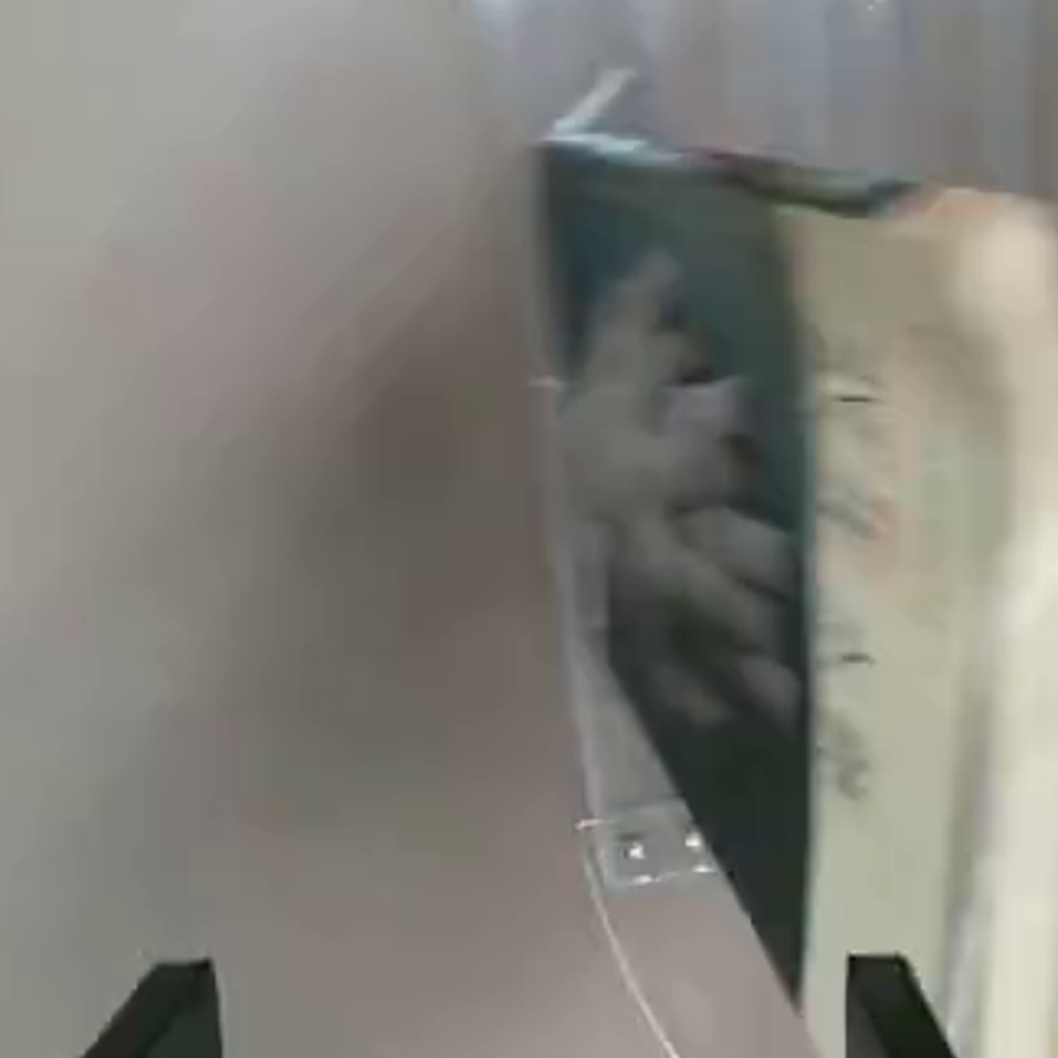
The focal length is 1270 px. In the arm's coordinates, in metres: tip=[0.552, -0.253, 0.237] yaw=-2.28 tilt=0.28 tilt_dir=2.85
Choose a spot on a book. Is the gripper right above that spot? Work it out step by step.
Book: at (690, 533)
Spot straight below the gripper: (492, 440)
Offset right in the image ≈ 0.041 m
Offset up in the image ≈ 0.004 m
Image right, in the arm's axes = (cos(yaw), sin(yaw)) = (cos(-2.28), sin(-2.28)) = (-0.651, -0.759)
Image up, in the arm's axes = (-sin(yaw), cos(yaw)) = (0.759, -0.651)
Move = offset right × image right + offset up × image up = 0.041 × (-0.651, -0.759) + 0.004 × (0.759, -0.651) = (-0.024, -0.034) m
Target = tip + move = (0.552, -0.253) + (-0.024, -0.034) = (0.528, -0.287) m
Length of the move = √((-0.024)² + (-0.034)²) = 0.042 m
Lined up (within 0.02 m)? 0.042 ≥ 0.02, so no
